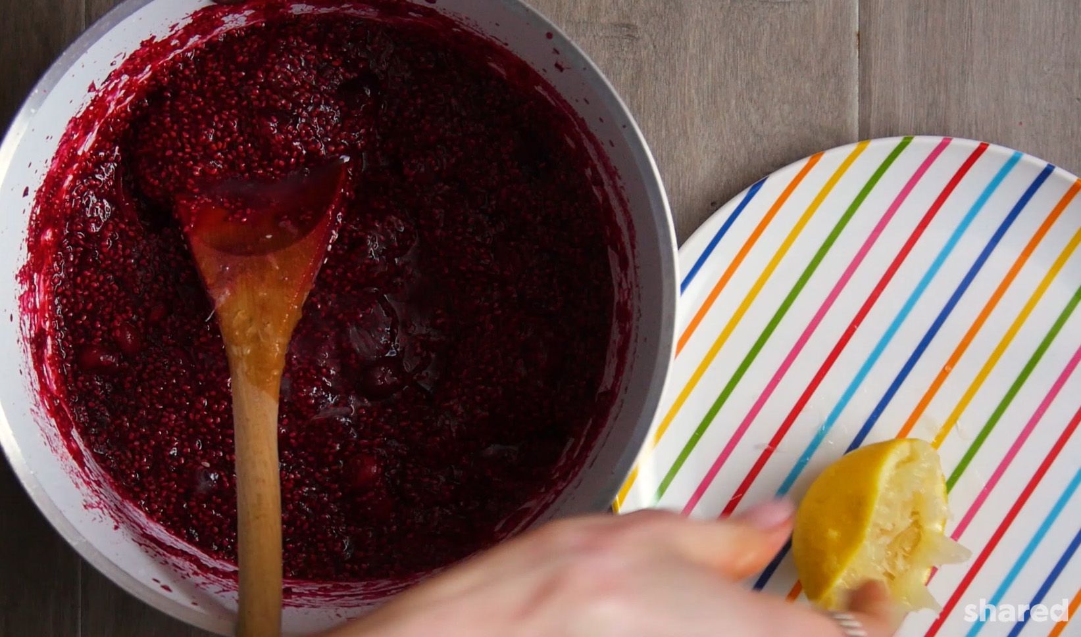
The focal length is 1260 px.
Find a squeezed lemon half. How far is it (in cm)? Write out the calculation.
Pixel: (875, 525)
Edge pixels: (810, 598), (937, 453)
Size in pixels = √((937 − 810)² + (598 − 453)²) = 193 px
True size ≈ 6.6 cm
Distance from the camera = focal length × true size / size in pixels = 1260 × 6.6 / 193 = 43.1 cm
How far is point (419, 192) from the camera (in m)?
0.411
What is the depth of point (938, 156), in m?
0.449
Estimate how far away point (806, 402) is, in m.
0.449
